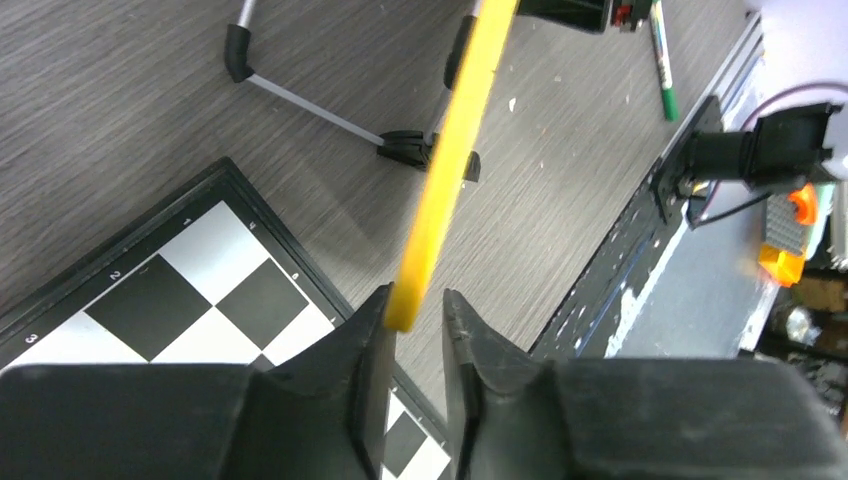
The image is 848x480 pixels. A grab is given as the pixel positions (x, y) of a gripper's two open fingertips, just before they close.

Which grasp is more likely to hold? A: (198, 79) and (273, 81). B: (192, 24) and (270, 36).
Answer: B

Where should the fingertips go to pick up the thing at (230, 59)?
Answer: [[208, 97], [267, 18]]

